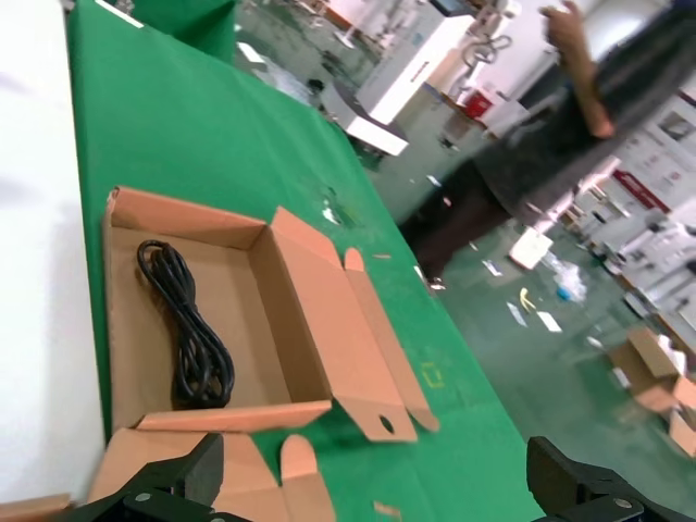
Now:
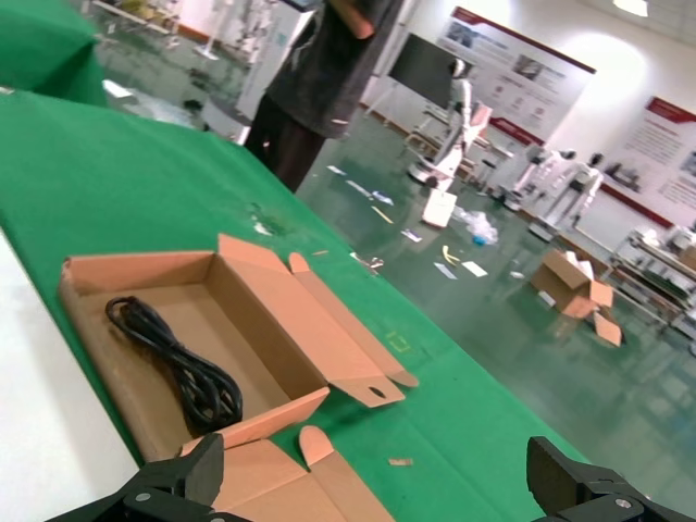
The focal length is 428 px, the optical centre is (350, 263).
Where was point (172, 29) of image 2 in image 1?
[319, 11]
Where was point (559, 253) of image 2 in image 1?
[651, 334]
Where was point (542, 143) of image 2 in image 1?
[667, 210]
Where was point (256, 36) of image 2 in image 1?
[395, 33]
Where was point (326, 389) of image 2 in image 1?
[328, 403]
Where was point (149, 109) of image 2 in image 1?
[274, 78]
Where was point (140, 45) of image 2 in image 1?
[287, 19]
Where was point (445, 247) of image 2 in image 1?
[524, 290]
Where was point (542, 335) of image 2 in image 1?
[604, 415]
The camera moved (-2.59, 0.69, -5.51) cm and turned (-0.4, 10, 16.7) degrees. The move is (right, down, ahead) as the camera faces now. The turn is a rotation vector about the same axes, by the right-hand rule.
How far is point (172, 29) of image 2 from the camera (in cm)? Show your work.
Match in image 1: (319, 11)
Lens distortion: small
Without the rotation = (319, 11) rotated by (0.4, -10, -16.7) degrees = (167, 27)
Shift in x = 167 − 172 = -5 px, too small to triangulate
Estimated depth ≈ 522.9 cm
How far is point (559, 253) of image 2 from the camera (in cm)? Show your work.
Match in image 1: (651, 334)
Lens distortion: small
Without the rotation = (651, 334) rotated by (0.4, -10, -16.7) degrees = (558, 254)
Shift in x = 558 − 559 = -1 px, too small to triangulate
Estimated depth ≈ 411.6 cm
